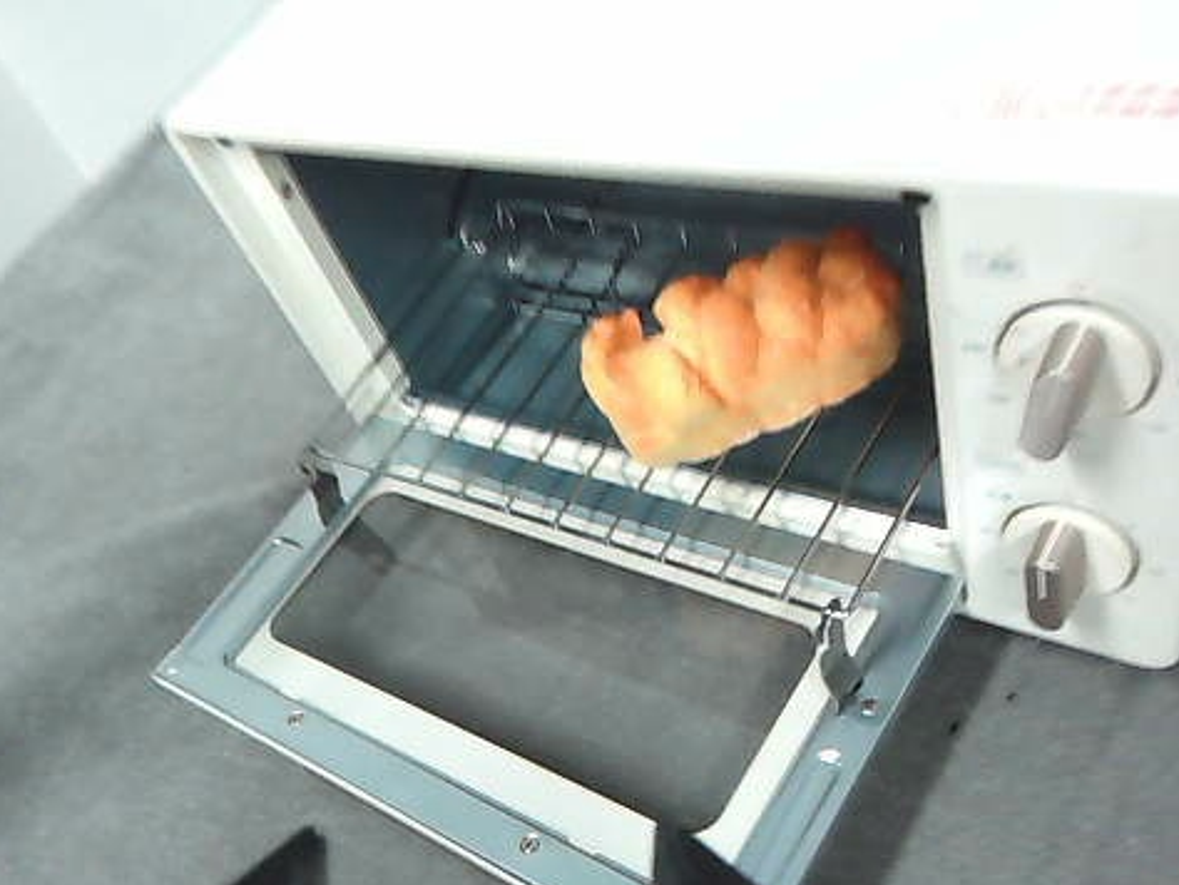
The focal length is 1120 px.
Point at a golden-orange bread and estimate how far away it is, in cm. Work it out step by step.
Pixel: (787, 336)
Edge pixels: (600, 406), (899, 285)
Size in pixels = √((899 − 600)² + (406 − 285)²) = 323 px
Actual size ≈ 10.1 cm
Depth = focal length × actual size / size in pixels = 1120 × 10.1 / 323 = 35.0 cm
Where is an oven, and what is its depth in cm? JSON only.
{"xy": [543, 645], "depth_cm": 47.9}
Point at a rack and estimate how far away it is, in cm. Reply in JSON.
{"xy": [476, 416], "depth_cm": 51.2}
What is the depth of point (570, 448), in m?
0.478
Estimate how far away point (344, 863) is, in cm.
45.0
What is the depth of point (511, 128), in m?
0.334
